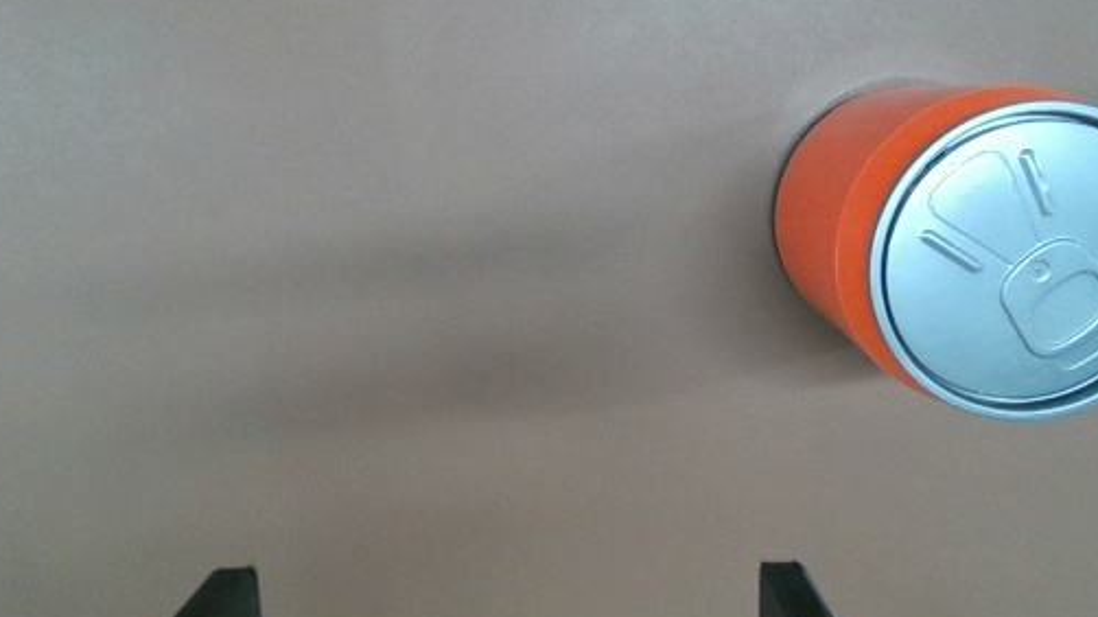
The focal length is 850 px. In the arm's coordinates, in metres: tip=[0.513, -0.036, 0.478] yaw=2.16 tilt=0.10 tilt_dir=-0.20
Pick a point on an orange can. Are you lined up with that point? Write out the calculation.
Orange can: at (996, 237)
Spot straight below the gripper: (592, 229)
Gap right in the picture ~ 0.208 m
Gap up in the picture ~ 0.023 m
Picture right, in the arm's axes = (cos(yaw), sin(yaw)) = (cos(2.16), sin(2.16)) = (-0.556, 0.831)
Picture up, in the arm's axes = (-sin(yaw), cos(yaw)) = (-0.831, -0.556)
Move = gap right * picture right + gap up * picture up = 0.208 * (-0.556, 0.831) + 0.023 * (-0.831, -0.556) = (-0.135, 0.160) m
Goal = tip + move = (0.513, -0.036) + (-0.135, 0.160) = (0.378, 0.124) m
Length of the move = sqrt((-0.135)**2 + 0.160**2) = 0.209 m
Lined up (within 0.02 m)? 0.209 >= 0.02, so no
